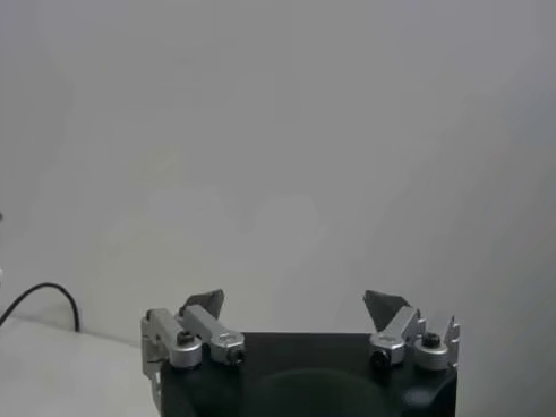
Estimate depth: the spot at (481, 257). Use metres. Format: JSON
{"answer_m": 0.502}
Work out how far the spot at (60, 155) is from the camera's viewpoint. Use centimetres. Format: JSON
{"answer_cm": 63.3}
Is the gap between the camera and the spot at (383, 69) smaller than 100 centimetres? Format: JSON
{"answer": true}
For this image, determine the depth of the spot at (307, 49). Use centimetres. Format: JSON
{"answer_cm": 54.3}
